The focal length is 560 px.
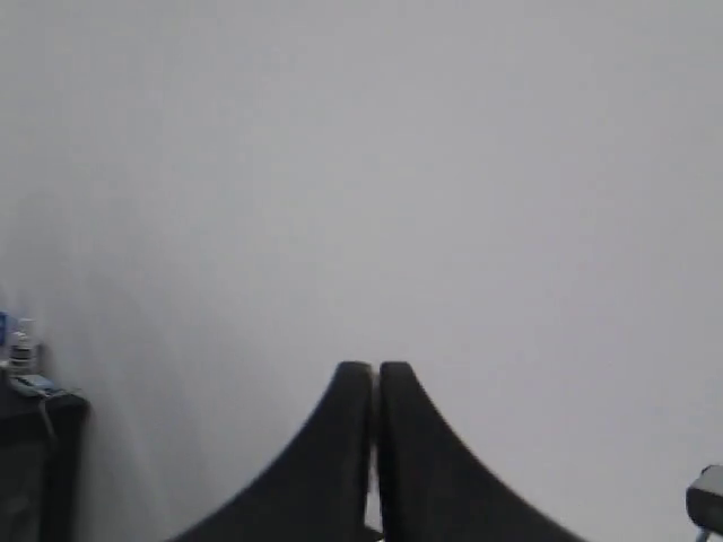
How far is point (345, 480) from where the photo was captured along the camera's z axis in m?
0.074

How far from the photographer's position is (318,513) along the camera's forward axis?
65mm

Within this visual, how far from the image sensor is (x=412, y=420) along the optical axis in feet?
0.295

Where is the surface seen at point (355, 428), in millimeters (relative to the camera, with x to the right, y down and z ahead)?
(-1, 29, 89)

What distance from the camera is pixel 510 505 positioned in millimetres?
68

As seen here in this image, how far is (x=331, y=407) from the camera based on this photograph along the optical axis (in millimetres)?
94

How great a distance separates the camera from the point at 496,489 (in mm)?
73

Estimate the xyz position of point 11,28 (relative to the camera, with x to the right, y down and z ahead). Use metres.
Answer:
(-0.327, -0.204, 0.524)

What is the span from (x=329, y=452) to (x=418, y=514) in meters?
0.019

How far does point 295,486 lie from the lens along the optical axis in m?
0.072

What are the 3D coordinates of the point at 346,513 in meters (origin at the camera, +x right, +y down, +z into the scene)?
(-0.002, 0.031, 0.066)

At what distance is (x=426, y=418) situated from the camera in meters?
0.092

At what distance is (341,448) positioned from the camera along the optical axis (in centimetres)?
8.2
